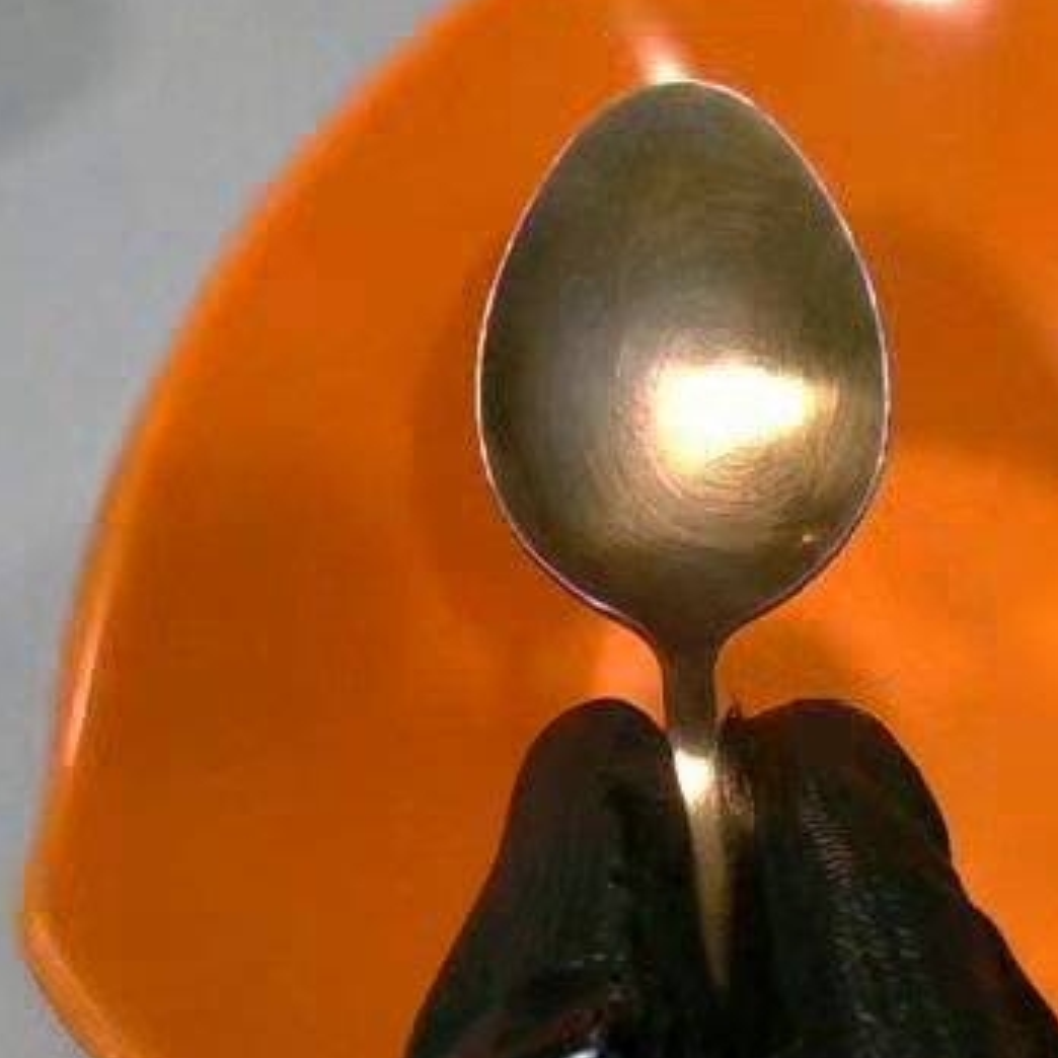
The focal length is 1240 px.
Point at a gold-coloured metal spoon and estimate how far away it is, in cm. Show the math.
Pixel: (679, 342)
Endpoints: (484, 462), (821, 565)
Size in the image = sqrt((821 - 484)^2 + (565 - 462)^2) = 352 px
Actual size: about 3.4 cm
Distance from the camera = focal length * actual size / size in the image = 1240 * 3.4 / 352 = 12.0 cm
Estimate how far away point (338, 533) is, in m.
0.141
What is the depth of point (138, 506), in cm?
12.5
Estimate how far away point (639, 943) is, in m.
0.066
